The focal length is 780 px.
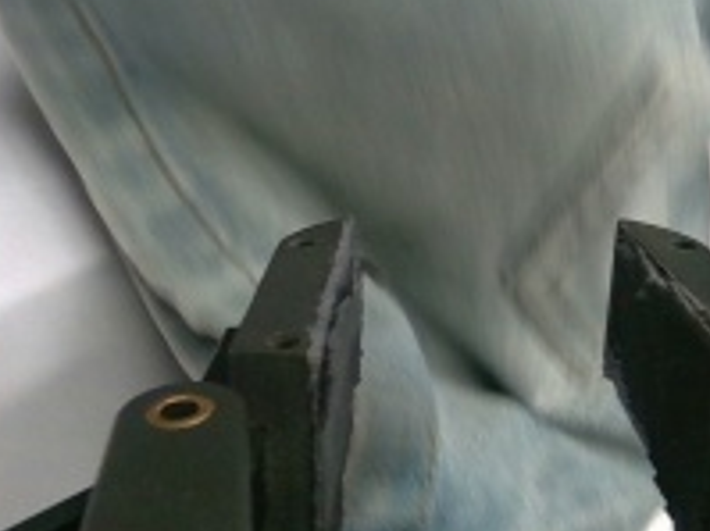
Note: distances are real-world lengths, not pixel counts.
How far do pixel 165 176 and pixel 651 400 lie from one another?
119mm

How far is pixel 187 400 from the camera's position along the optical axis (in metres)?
0.070

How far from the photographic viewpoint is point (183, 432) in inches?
2.60

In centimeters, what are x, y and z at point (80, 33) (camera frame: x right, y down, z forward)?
(-6.0, -5.1, 17.1)

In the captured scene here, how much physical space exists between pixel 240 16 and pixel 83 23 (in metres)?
0.035

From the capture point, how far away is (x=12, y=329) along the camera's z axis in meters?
0.154

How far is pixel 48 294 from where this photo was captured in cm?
16.2

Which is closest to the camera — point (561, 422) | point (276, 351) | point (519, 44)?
point (276, 351)

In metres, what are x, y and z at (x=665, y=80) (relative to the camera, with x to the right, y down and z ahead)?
(0.065, -0.039, 0.155)

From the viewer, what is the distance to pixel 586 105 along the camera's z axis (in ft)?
0.517

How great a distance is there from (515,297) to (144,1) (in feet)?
0.347

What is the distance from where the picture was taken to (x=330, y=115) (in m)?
0.170

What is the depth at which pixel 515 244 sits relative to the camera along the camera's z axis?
0.575ft

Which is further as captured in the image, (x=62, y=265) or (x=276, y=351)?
(x=62, y=265)

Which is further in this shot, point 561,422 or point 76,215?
point 561,422

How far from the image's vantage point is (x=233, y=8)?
0.164 meters

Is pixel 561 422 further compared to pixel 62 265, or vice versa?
pixel 561 422

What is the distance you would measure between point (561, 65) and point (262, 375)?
0.109 m

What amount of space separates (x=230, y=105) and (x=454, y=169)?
0.171 ft

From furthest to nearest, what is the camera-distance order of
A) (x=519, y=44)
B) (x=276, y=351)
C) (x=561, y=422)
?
(x=561, y=422), (x=519, y=44), (x=276, y=351)

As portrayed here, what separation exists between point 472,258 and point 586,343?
3.7 cm

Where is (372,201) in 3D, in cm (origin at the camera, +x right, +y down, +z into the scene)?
(0.4, -1.5, 17.9)

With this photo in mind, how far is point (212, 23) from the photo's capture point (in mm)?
166
